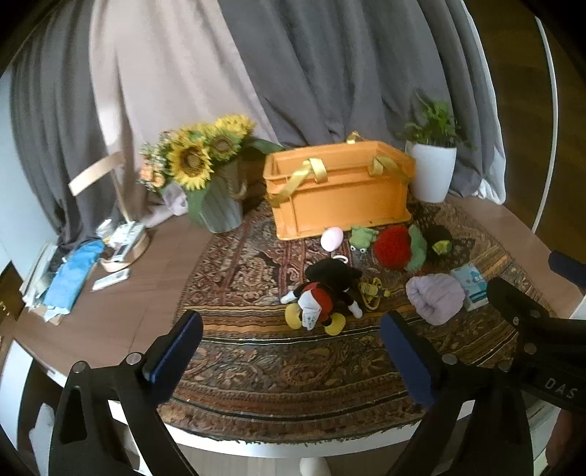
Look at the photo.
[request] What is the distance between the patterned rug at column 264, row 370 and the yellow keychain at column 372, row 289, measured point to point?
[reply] About 7.1 in
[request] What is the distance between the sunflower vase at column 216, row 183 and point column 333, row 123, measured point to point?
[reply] About 14.2 in
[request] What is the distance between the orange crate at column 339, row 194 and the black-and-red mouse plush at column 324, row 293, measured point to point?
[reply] About 8.5 in
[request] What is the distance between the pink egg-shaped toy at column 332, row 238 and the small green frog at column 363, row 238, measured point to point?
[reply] About 2.2 in
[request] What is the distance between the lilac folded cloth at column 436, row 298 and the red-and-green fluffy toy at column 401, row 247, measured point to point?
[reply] About 4.1 in
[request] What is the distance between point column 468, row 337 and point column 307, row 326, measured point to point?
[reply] About 9.0 in
